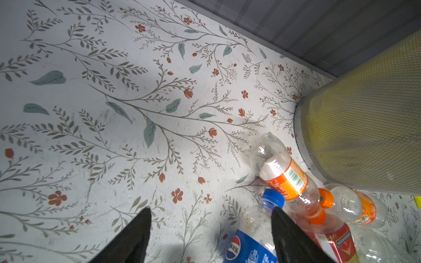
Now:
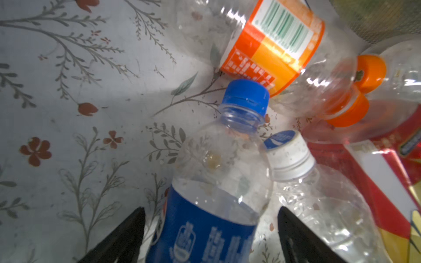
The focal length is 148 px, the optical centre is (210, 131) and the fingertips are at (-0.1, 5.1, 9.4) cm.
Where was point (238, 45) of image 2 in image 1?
[276, 178]
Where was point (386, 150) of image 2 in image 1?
[331, 241]
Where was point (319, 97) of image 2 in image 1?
[305, 207]
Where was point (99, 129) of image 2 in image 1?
[203, 191]
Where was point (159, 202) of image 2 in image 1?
[220, 241]
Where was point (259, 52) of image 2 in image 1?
[284, 183]
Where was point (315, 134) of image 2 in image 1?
[301, 224]
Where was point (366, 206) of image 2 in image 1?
out of view
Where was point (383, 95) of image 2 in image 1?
[333, 212]
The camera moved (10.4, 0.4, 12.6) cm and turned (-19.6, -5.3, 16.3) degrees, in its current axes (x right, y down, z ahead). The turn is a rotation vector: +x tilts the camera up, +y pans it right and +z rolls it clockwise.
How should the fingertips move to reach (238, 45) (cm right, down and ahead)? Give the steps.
Same point in image 1: (276, 178)
Lens distortion: small, but non-square pixels can throw off triangulation
Depth ~ 8.6 cm
Right of the camera ~ 1.6 cm
Down from the camera ~ -4.7 cm
From the fingertips = (right, down, depth) - fingertips = (1.6, -4.7, 8.6) - (-0.1, 5.1, 9.4) = (1.7, -9.8, -0.8) cm
Would closing now pinch that exact spot? no
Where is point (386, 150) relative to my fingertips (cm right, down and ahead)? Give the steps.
Same point in image 1: (331, 241)
Lens distortion: small
Without the rotation = (331, 241) rotated by (19.6, 5.3, -16.3) degrees = (355, 147)
Shift in x = 355 - 386 = -31 px
Pixels from centre = 355 - 210 = 145 px
Depth = (focal length * move right - pixels from centre * move ahead) / shift = (148 * 10.4 - 145 * 12.6) / (-31) = (1539.2 - 1827) / (-31) = -287.8 / (-31) = 9.3 cm
Right of the camera = (x - centre x) * depth / focal length = (386 - 210) * 9.3 / 148 = 11.1 cm
Down from the camera = (y - centre y) * depth / focal length = (150 - 131) * 9.3 / 148 = 1.2 cm
From the fingertips = (right, down, depth) - fingertips = (11.1, 1.2, 9.3) - (-0.1, 5.1, 9.4) = (11.2, -3.9, -0.1) cm
Would closing now pinch that exact spot? no
